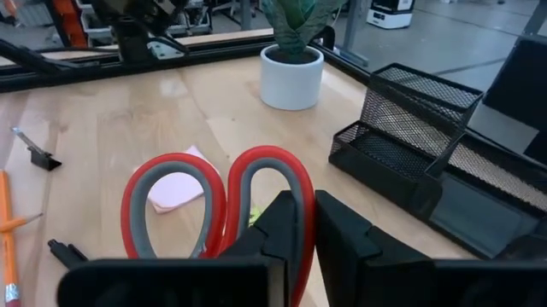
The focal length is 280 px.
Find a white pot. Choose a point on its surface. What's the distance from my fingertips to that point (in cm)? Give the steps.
Where the fingertips would meet: pixel (301, 202), depth ≈ 10.9 cm
White pot: pixel (289, 80), depth ≈ 39.9 cm
Forward = object depth - fingertip depth = 39.9 - 10.9 = 29.0 cm
Right of the fingertips ≈ 1.1 cm
Down from the fingertips ≈ -12.6 cm
Total distance = sqrt(forward^2 + right^2 + down^2) = sqrt(29.0^2 + 1.1^2 + (-12.6)^2) = 31.6 cm
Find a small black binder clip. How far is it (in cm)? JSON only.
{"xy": [43, 160], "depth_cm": 30.8}
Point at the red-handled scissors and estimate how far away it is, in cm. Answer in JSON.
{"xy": [226, 213], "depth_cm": 9.9}
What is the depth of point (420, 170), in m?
0.303
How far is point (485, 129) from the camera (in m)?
1.996
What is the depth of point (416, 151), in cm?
31.1
